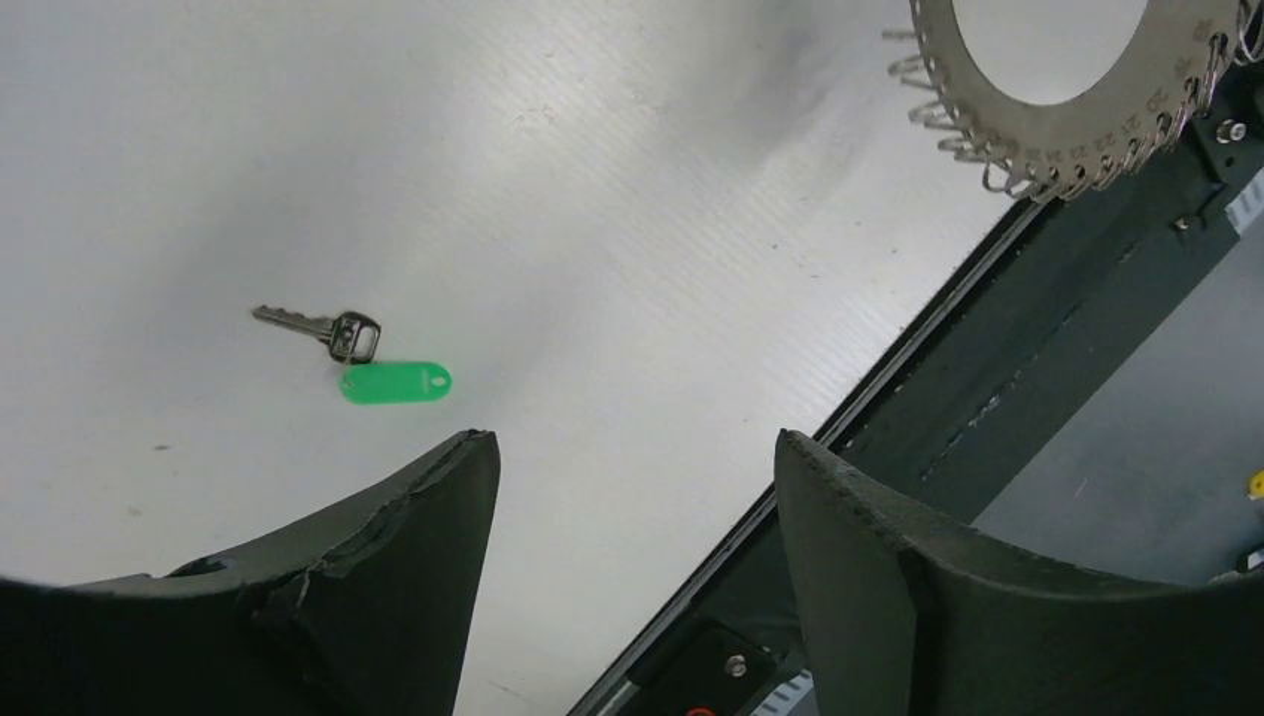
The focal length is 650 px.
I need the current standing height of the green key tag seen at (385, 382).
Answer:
~1.9 cm
